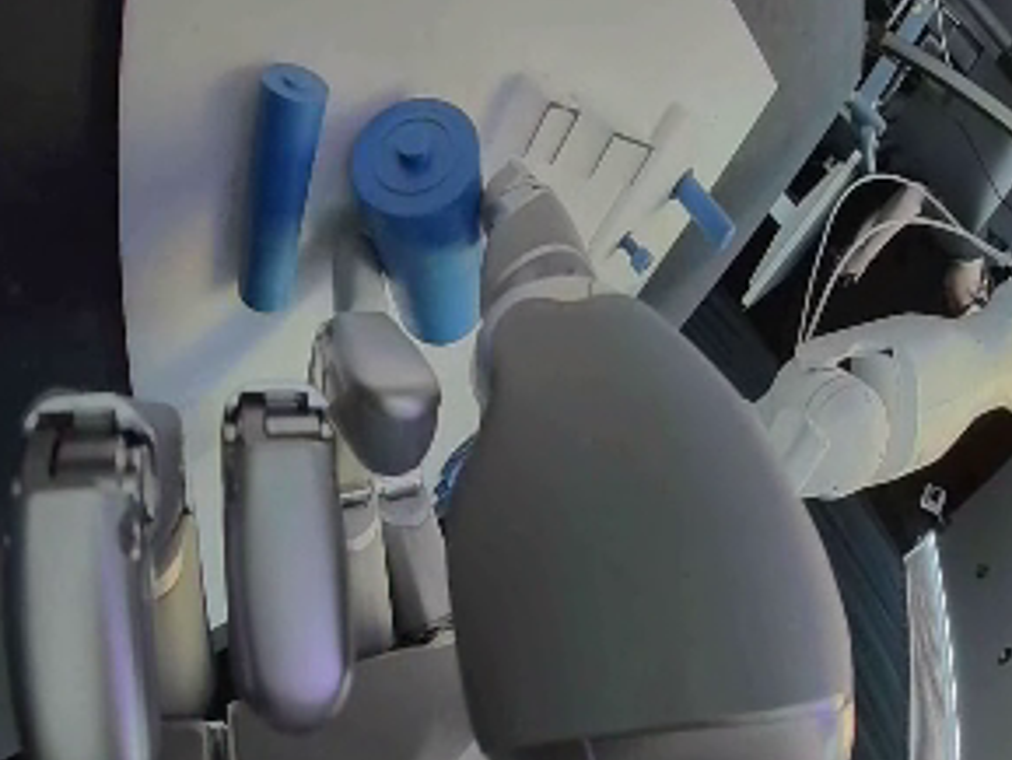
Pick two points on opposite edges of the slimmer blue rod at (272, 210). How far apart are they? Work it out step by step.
True size ≈ 5.0 cm
Edges: (256, 308), (297, 66)
Size in pixels = √((297 - 256)² + (308 - 66)²) = 245 px
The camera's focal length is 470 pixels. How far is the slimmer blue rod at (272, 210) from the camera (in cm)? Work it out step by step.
Depth = focal length × true size / size in pixels = 470 × 5.0 / 245 = 9.6 cm
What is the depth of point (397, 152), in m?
0.118
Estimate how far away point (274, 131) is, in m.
0.087
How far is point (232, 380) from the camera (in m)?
0.146
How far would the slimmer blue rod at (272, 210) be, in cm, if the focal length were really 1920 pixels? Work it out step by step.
Depth = focal length × true size / size in pixels = 1920 × 5.0 / 245 = 39.2 cm
